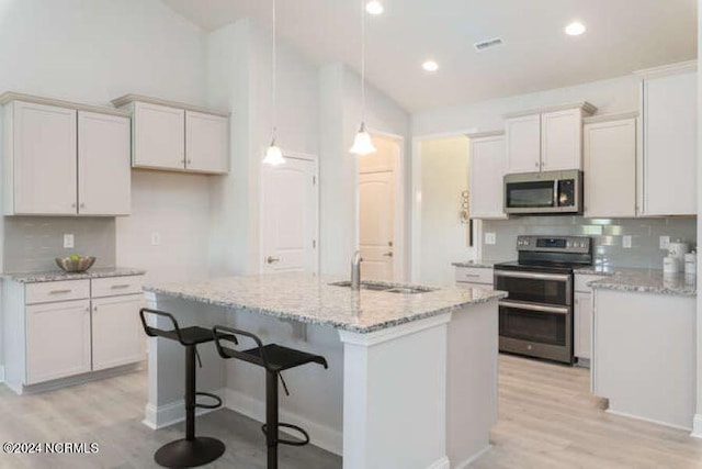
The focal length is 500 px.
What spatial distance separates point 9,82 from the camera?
4.02 metres

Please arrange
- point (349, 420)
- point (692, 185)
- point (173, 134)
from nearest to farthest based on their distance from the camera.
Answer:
point (349, 420), point (692, 185), point (173, 134)

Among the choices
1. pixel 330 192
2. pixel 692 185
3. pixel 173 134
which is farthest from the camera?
pixel 330 192

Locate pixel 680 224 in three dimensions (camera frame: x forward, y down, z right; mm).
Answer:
(4316, -85, 2830)

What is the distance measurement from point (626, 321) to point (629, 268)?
59.5 inches

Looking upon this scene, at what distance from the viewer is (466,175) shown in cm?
650

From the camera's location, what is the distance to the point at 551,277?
445 cm

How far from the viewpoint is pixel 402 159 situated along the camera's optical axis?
5.97 meters

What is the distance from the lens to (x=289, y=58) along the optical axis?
513 centimetres

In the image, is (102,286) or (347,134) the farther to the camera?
(347,134)

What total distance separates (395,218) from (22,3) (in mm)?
4097

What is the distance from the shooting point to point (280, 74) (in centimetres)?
504

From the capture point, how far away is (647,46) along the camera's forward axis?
13.4 ft

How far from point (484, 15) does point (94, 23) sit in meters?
3.37

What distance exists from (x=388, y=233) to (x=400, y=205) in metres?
0.44

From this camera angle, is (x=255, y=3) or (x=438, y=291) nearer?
(x=438, y=291)

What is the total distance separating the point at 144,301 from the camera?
442 cm

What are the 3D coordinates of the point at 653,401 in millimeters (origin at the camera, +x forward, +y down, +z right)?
(3199, 1061, 1923)

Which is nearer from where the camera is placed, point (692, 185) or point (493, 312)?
point (493, 312)

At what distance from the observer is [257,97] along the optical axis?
15.8ft

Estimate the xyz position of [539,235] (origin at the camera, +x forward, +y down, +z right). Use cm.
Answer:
(509, 1, 190)

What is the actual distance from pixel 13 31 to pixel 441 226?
4.86m

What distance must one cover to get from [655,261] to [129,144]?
15.5 ft
